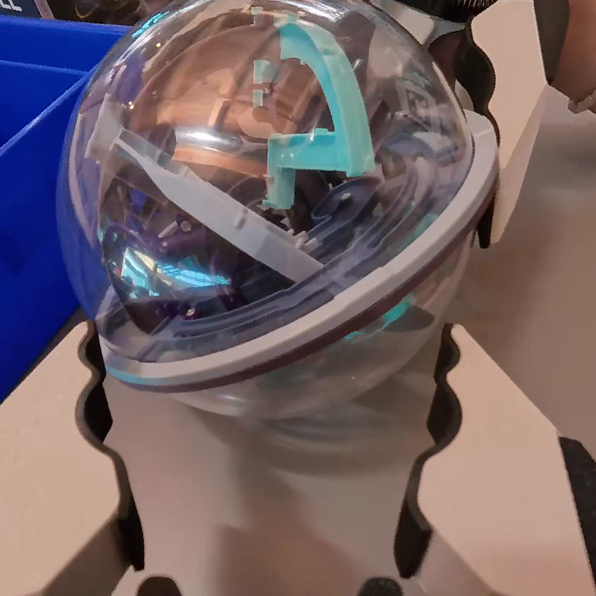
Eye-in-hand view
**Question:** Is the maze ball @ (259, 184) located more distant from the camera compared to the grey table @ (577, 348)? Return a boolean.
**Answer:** false

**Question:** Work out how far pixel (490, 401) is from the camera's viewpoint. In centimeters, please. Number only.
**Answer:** 9.6

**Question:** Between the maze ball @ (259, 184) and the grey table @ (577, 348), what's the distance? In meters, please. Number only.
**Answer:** 0.199

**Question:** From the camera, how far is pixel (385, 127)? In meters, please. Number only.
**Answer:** 0.133

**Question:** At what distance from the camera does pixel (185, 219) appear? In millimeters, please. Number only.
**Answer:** 120

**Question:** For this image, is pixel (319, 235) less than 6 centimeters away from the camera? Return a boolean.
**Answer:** false

